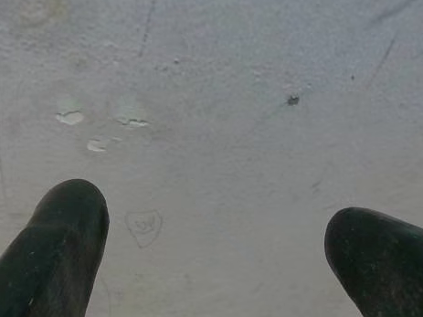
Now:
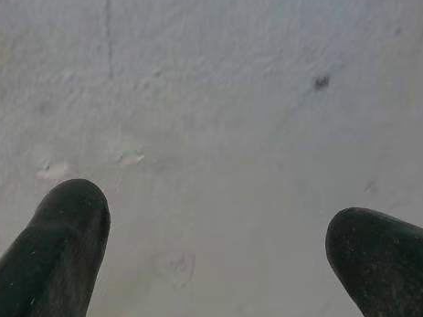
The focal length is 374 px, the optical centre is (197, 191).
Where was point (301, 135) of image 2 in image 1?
[270, 137]
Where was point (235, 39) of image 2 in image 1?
[239, 51]
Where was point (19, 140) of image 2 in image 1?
[50, 85]
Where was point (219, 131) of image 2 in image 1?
[210, 118]
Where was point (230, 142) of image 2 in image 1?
[215, 130]
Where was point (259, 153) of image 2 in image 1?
[235, 144]
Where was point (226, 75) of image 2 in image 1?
[226, 76]
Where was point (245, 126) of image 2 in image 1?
[230, 119]
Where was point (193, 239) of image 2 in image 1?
[165, 204]
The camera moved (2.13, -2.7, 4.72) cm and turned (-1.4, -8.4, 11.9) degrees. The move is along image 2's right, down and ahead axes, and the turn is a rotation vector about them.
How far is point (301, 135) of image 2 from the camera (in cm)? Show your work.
Match in image 1: (270, 137)
Lens distortion: small
Corrected for the turn = (270, 137) rotated by (1.4, 8.4, -11.9) degrees = (315, 105)
Shift in y = 105 - 135 = -30 px
Pixels from centre = 105 - 191 = -86 px
Depth = (focal length * move down - pixels from centre * move ahead) / shift = (374 * (-2.7) - (-86) * 4.72) / (-30) = (-1009.8 - (-405.92)) / (-30) = -603.88 / (-30) = 20.1 cm
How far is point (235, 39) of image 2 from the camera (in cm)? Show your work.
Match in image 1: (239, 51)
Lens distortion: small
Corrected for the turn = (239, 51) rotated by (1.4, 8.4, -11.9) degrees = (264, 26)
Shift in x = 264 - 235 = 29 px
Pixels from centre = 264 - 197 = 67 px
Depth = (focal length * move right - pixels from centre * move ahead) / shift = (374 * 2.13 - 67 * 4.72) / 29 = (796.62 - 316.24) / 29 = 480.38 / 29 = 16.6 cm
